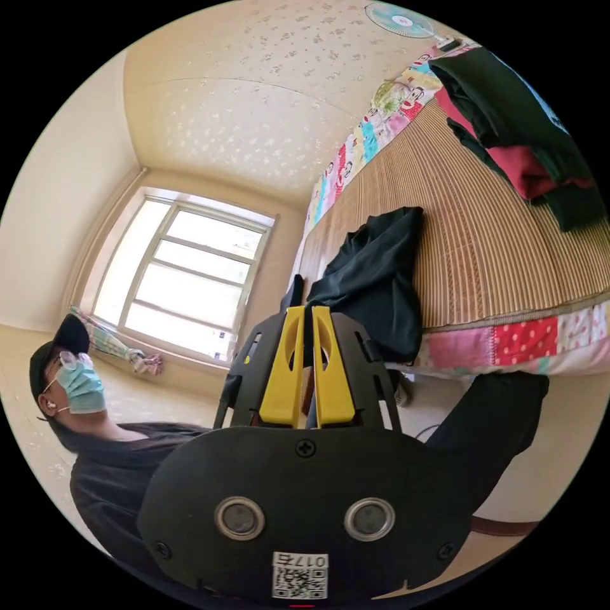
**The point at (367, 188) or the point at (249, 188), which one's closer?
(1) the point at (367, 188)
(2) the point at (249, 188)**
1

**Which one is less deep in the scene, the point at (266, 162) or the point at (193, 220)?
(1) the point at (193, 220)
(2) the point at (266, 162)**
2

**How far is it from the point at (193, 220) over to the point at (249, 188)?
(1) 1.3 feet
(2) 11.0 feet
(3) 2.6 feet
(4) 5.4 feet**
3

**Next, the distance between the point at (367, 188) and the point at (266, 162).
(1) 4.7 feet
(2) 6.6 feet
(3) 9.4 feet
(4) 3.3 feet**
1

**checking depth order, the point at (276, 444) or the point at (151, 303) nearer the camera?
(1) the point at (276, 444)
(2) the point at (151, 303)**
1

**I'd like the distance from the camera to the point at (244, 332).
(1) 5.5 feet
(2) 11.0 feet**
1

